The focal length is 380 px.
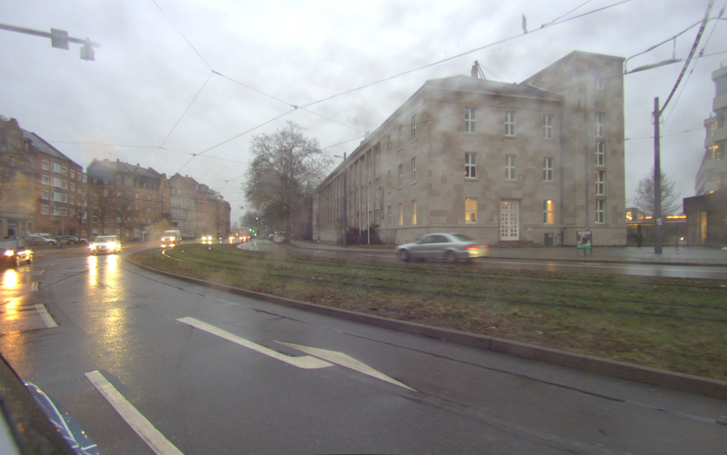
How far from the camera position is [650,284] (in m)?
9.81

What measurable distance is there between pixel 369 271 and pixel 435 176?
16.5 metres

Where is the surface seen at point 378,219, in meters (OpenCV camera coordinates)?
(2.33, -0.75, 43.58)

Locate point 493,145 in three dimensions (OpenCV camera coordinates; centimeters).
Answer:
(1085, -630, 3024)

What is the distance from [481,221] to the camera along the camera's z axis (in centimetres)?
2982

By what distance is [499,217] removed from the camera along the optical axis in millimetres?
30151

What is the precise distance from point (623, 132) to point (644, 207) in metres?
48.1

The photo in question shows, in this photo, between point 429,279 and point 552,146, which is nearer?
point 429,279

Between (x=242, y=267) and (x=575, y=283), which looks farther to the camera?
(x=242, y=267)

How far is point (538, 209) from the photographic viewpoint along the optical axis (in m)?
31.1

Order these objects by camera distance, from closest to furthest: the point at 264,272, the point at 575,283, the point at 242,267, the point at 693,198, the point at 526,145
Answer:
the point at 575,283 → the point at 264,272 → the point at 242,267 → the point at 526,145 → the point at 693,198

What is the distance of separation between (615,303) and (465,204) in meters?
23.0

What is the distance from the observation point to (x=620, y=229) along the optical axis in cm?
3115

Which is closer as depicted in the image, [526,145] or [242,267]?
[242,267]

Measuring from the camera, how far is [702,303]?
7039 mm

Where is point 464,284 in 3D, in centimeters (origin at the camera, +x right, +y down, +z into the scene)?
(281, 149, 995)

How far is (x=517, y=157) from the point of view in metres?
30.8

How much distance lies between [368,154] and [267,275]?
35.7 metres

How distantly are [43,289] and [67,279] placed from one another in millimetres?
3109

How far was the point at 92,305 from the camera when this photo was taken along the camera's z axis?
8104 millimetres

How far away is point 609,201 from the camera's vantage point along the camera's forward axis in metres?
31.0

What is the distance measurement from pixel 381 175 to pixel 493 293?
3278 cm

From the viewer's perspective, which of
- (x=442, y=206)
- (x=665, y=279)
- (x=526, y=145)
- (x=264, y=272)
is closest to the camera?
(x=665, y=279)
